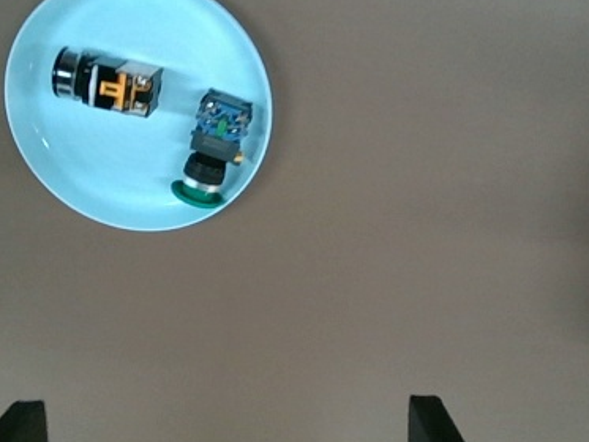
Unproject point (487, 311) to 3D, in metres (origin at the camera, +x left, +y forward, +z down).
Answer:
(-0.155, 0.507, 0.073)

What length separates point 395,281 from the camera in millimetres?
494

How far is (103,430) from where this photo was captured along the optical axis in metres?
0.561

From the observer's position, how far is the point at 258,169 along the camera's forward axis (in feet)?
1.486

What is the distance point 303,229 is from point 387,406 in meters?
0.187

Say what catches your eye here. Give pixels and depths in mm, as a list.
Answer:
- tiny black cylindrical orange switch (106, 86): 387 mm
- round light-blue plate (76, 180): 448 mm

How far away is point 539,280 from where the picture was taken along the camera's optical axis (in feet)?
1.623

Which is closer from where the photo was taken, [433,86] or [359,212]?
[433,86]

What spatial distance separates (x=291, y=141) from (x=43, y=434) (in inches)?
12.59

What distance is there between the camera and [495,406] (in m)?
0.549

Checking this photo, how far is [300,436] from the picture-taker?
563 mm

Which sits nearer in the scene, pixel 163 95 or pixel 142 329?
pixel 163 95

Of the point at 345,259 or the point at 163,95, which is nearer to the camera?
the point at 163,95

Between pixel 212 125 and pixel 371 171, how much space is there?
0.410 ft

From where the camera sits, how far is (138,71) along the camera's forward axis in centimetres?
39.1

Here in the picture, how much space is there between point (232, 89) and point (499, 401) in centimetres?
35.4

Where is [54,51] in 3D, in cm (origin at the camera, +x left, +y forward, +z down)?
(16.7, 41.0, -11.8)

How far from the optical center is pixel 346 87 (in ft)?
1.401
